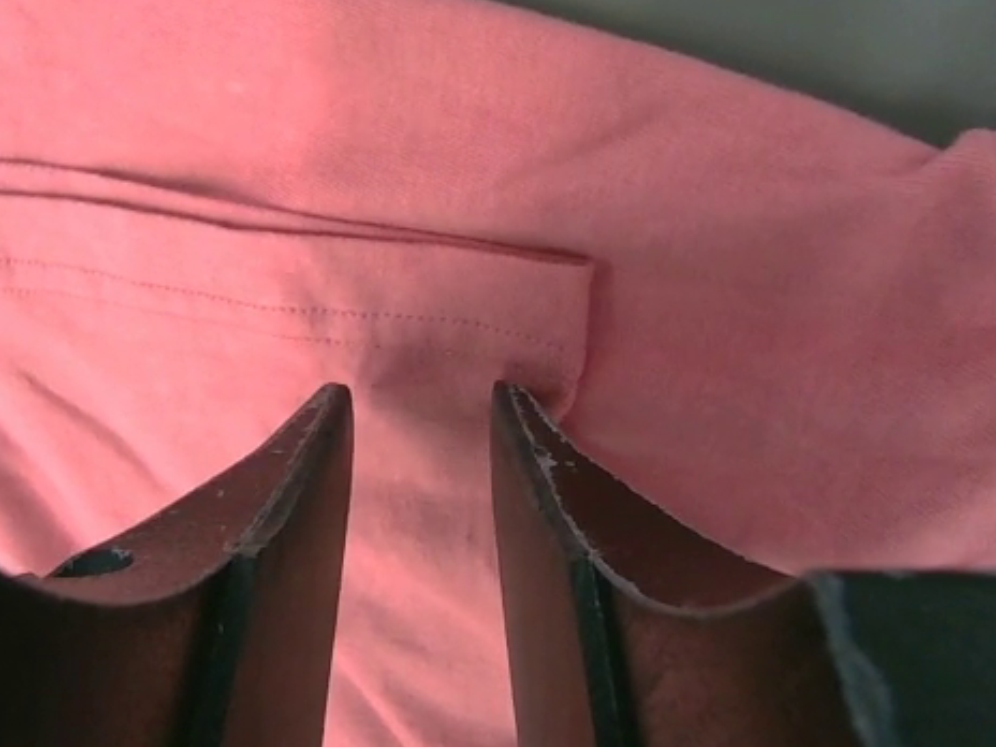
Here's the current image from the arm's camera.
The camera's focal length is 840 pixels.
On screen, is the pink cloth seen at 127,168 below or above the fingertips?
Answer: The pink cloth seen at 127,168 appears above the fingertips in the frame.
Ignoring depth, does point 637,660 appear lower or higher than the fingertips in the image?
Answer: Point 637,660 is lower in the image.
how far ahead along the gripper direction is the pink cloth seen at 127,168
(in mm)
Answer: About 49 mm.
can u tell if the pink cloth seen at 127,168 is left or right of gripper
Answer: Left, that's it.
